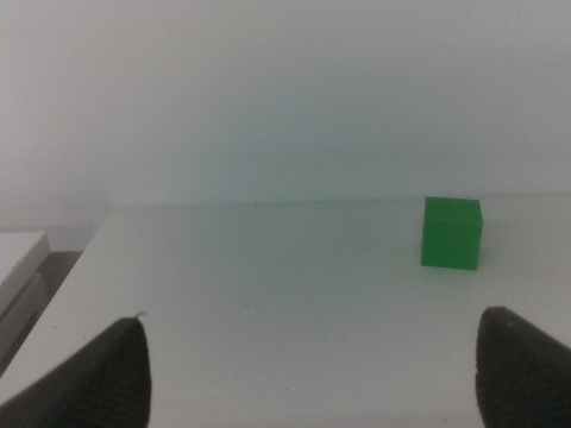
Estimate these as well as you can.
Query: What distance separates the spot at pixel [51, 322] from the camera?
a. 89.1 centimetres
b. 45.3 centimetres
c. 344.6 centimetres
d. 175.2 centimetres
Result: b
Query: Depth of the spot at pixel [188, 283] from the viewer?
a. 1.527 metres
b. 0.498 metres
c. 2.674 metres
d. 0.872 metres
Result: b
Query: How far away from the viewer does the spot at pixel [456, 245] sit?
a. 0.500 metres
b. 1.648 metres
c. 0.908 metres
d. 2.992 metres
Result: a
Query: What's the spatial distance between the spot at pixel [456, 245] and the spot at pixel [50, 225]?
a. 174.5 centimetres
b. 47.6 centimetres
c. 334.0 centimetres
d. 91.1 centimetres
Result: b
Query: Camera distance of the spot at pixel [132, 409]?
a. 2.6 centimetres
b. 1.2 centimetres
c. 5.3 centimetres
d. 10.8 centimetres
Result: d
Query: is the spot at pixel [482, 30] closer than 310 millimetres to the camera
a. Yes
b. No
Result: b
